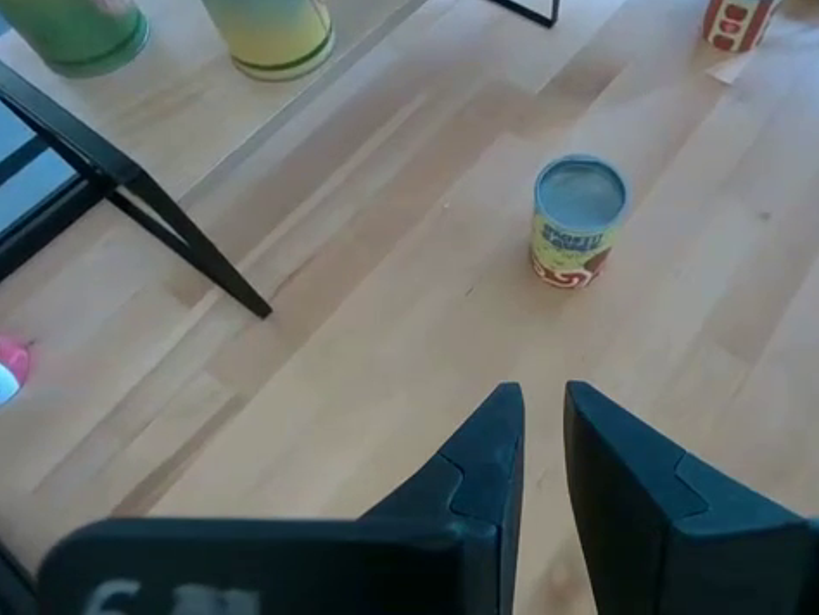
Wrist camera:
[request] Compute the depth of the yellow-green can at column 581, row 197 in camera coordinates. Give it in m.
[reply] 0.384 m.
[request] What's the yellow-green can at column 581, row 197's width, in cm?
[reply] 5.6 cm.
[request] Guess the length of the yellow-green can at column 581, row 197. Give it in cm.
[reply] 9.8 cm.
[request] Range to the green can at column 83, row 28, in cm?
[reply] 32.4 cm.
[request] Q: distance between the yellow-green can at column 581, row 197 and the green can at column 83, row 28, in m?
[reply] 0.320 m.
